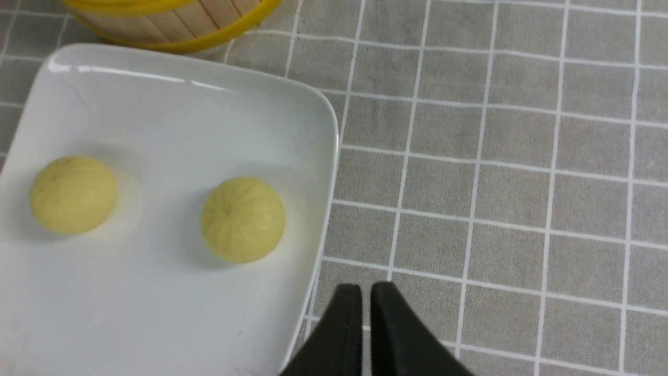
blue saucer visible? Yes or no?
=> no
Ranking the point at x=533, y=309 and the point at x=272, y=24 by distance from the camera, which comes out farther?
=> the point at x=272, y=24
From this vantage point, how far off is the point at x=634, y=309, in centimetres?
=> 29.4 centimeters
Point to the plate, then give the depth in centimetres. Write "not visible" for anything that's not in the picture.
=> x=156, y=105, 35.7 centimeters
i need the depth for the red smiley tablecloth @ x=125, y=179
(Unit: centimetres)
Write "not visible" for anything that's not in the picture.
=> not visible
